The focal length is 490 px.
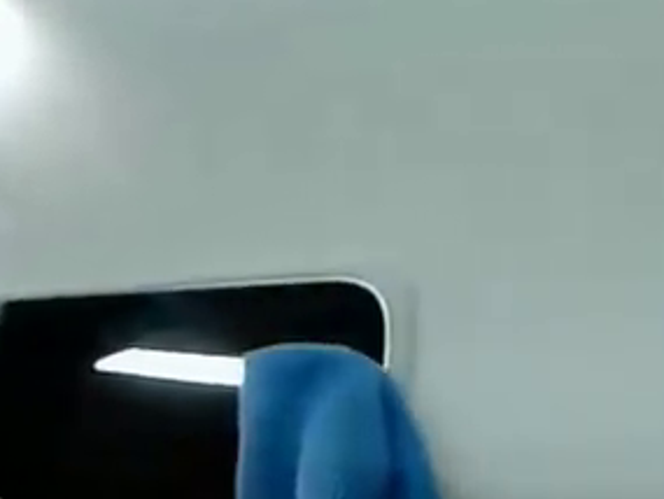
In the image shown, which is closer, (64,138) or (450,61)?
(450,61)

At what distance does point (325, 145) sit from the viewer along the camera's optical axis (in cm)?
18.8

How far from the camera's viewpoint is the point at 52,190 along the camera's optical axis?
0.811ft

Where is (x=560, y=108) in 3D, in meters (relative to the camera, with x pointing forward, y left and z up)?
(0.162, -0.083, 0.054)

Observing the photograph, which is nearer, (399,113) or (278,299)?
(278,299)

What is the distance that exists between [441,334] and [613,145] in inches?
3.60

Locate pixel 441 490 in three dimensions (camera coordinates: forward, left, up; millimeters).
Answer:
(123, -32, -67)

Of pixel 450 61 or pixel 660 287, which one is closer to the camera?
pixel 660 287

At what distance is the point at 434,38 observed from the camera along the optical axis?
7.68 inches

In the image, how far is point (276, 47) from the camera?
22.6 cm

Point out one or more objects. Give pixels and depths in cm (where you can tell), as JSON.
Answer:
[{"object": "mirror", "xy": [103, 460]}, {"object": "blue cleaning cloth", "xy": [329, 446], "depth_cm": 11.0}]

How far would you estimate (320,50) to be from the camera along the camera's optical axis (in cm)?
21.4

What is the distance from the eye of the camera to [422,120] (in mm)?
178

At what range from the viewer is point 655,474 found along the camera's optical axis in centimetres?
10.4

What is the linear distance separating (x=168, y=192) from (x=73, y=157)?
0.306ft

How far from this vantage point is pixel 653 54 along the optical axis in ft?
0.521

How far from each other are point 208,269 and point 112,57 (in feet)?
0.651

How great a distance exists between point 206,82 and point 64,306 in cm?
12.8
